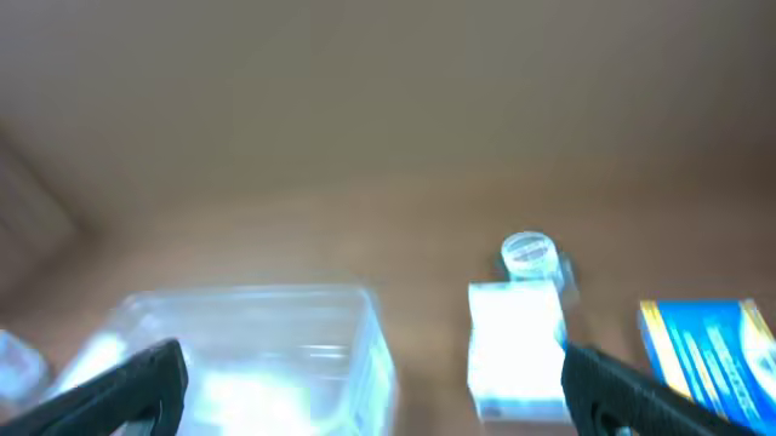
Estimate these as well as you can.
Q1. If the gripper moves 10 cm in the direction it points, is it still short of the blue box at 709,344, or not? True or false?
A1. true

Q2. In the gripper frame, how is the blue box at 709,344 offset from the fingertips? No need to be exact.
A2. Move 0.27 m to the right, 0.16 m down and 0.18 m forward.

